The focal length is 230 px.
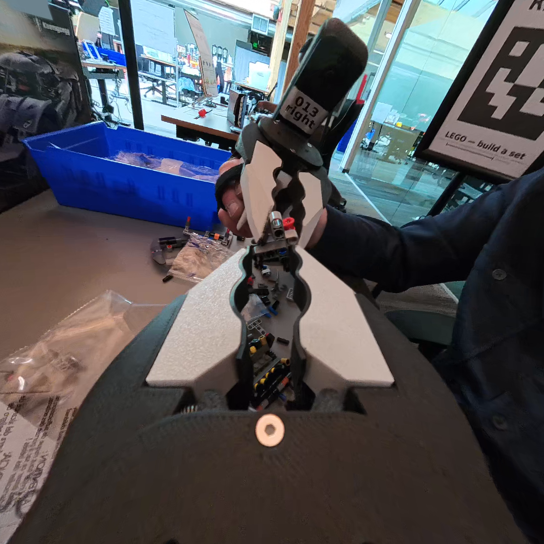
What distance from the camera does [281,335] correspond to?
0.988 ft

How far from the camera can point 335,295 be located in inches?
3.68

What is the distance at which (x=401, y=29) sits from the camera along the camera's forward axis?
3.10 m

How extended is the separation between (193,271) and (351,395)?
31.4 cm

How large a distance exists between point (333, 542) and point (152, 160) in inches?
24.25

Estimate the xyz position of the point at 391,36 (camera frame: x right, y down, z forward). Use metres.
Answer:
(1.699, -3.329, 3.233)

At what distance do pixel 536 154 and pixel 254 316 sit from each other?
2.187 feet

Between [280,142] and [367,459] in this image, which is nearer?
[367,459]

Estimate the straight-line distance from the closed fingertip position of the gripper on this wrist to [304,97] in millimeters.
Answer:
156

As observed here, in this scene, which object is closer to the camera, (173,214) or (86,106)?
(173,214)

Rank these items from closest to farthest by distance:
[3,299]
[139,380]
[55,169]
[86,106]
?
[139,380]
[3,299]
[55,169]
[86,106]

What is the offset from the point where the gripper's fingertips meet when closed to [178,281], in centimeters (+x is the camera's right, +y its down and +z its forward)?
(-13.5, 2.9, 17.9)

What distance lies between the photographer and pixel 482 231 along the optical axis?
34.4 cm

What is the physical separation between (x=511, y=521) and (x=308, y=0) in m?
4.56

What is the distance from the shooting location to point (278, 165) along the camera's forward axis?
0.19m

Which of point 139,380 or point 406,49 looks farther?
point 406,49

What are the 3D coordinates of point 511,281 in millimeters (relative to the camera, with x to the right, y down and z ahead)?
(295, 12, 281)

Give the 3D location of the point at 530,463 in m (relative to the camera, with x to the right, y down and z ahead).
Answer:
(0.258, 0.191, 0.228)

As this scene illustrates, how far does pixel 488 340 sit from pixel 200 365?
0.36 m

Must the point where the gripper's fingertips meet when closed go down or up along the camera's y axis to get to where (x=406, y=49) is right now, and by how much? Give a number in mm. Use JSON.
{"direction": "up", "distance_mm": 3296}

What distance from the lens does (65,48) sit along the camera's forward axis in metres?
0.42

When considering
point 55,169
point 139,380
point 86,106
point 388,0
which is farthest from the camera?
point 388,0

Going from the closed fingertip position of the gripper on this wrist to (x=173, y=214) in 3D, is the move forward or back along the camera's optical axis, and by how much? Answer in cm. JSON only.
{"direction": "forward", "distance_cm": 26.2}

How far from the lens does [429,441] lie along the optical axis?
0.05 meters

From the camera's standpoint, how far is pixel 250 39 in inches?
188.54

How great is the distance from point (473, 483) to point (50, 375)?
0.27 m

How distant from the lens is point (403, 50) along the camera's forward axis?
11.210ft
